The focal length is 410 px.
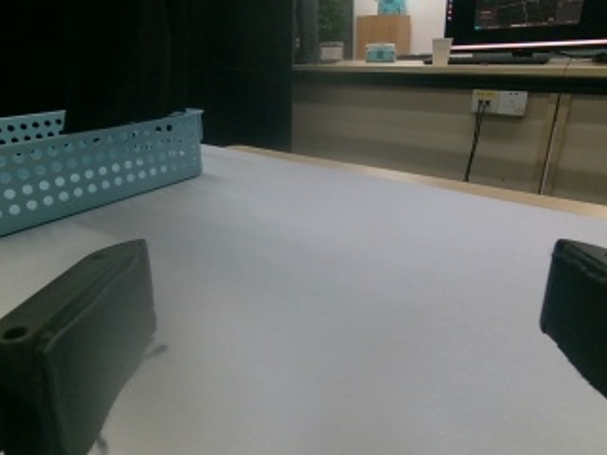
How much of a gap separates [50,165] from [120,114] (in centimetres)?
8.9

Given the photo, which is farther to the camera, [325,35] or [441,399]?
[325,35]

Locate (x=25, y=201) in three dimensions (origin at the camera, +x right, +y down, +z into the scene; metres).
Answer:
(-0.265, -0.024, 0.395)

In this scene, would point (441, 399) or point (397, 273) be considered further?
point (397, 273)

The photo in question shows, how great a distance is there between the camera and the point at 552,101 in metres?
1.282

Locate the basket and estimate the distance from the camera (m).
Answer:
(61, 169), 0.411 m

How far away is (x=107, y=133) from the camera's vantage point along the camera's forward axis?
0.436m

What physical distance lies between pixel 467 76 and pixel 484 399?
140.2cm

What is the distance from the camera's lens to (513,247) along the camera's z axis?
1.104 ft

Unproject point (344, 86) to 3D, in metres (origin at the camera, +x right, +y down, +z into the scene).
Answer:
(0.165, -0.571, 1.660)

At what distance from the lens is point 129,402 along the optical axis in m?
0.207

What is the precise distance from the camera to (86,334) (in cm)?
6.7

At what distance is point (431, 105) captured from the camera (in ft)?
4.885

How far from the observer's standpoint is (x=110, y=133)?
0.440 meters

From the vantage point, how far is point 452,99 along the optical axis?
1.441 metres

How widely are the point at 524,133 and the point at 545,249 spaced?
1.210 m

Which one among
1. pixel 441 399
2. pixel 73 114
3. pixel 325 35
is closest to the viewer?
pixel 441 399

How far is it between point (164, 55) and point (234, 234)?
0.235 m
